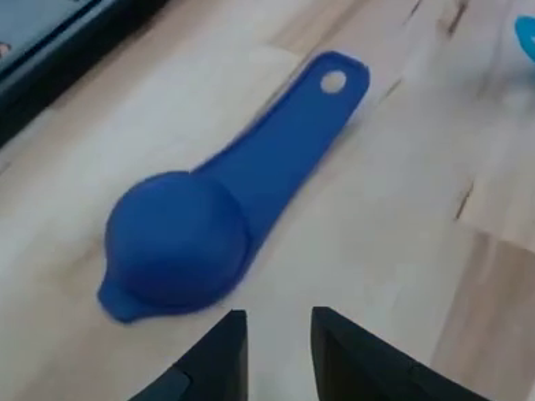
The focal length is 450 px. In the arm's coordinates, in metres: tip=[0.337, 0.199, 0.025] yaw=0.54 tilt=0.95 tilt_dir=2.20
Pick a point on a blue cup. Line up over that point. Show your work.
Blue cup: at (178, 247)
Where the gripper would land: (282, 371)
Offset right in the image: about -0.029 m
Offset up in the image: about 0.031 m
Image right, in the arm's axes = (cos(yaw), sin(yaw)) = (cos(0.54), sin(0.54)) = (0.858, 0.514)
Image up, in the arm's axes = (-sin(yaw), cos(yaw)) = (-0.514, 0.858)
Move = offset right * image right + offset up * image up = -0.029 * (0.858, 0.514) + 0.031 * (-0.514, 0.858) = (-0.041, 0.012) m
Target = tip + move = (0.337, 0.199) + (-0.041, 0.012) = (0.296, 0.211) m
Distance to move = sqrt((-0.041)^2 + 0.012^2) = 0.043 m
Lined up already (within 0.02 m)? 0.043 >= 0.02, so no
